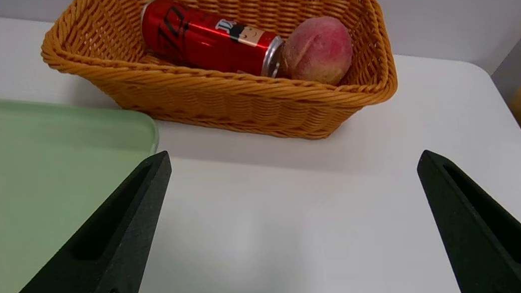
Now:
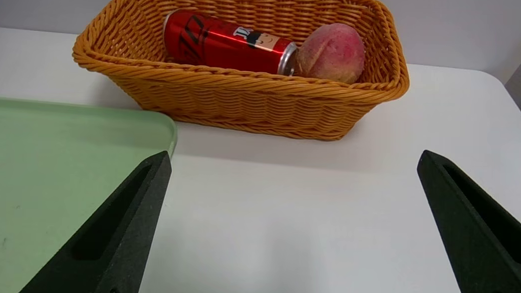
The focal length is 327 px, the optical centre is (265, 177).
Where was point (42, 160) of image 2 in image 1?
[16, 165]
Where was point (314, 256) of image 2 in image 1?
[300, 262]
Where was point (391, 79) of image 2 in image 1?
[378, 79]
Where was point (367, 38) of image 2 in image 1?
[355, 31]
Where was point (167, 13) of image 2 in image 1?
[145, 2]
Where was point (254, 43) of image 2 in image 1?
[238, 37]
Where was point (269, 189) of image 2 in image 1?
[255, 192]
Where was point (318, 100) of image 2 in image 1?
[304, 103]
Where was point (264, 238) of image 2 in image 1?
[250, 245]
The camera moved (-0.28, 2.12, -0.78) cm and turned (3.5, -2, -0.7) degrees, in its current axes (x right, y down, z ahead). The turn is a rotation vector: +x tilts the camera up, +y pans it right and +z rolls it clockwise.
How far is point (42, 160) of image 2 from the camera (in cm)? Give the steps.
In image 1: (16, 165)
Lens distortion: small
Without the rotation = (16, 165) rotated by (-3.5, 2, 0.7) degrees = (34, 182)
Parallax in y = 182 - 160 = 22 px
Pixels from centre = 182 - 177 = 5 px
Depth = (focal length * move down - pixels from centre * move ahead) / parallax = (327 * 2.12 - 5 * (-0.78)) / 22 = (693.24 - (-3.9)) / 22 = 697.14 / 22 = 31.7 cm
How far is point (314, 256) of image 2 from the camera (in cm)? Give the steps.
In image 1: (300, 262)
Lens distortion: small
Without the rotation = (300, 262) rotated by (-3.5, 2, 0.7) degrees = (311, 285)
Parallax in y = 285 - 256 = 29 px
Pixels from centre = 285 - 177 = 108 px
Depth = (focal length * move down - pixels from centre * move ahead) / parallax = (327 * 2.12 - 108 * (-0.78)) / 29 = (693.24 - (-84.24)) / 29 = 777.48 / 29 = 26.8 cm
